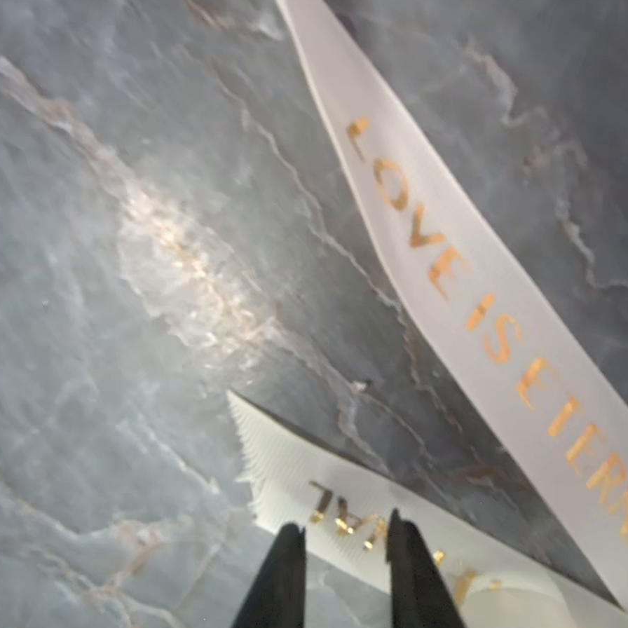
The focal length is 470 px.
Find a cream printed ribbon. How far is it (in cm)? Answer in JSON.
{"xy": [594, 463], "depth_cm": 10.2}
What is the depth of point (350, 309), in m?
0.097
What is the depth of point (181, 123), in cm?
9.1
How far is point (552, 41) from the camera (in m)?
0.084
